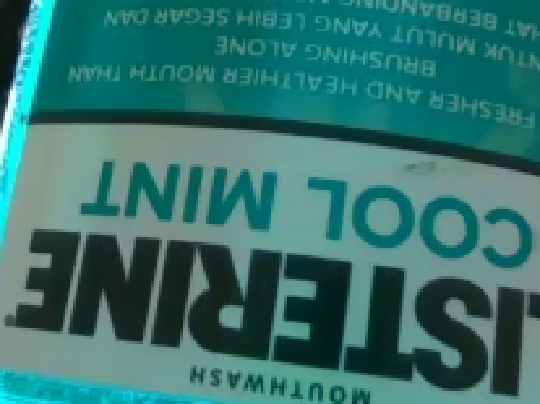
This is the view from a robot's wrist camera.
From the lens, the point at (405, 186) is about 73 millimeters away.
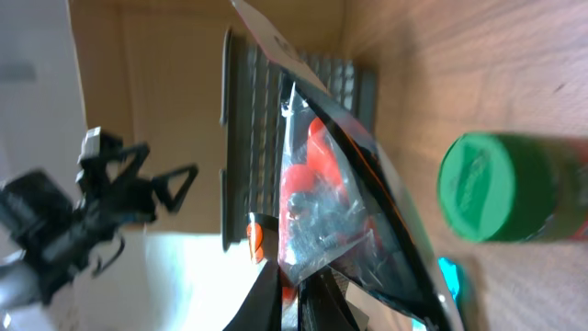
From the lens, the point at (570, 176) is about 151 millimeters away.
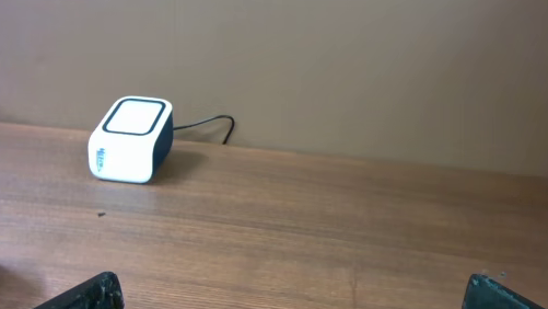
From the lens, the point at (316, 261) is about 377 millimeters away.
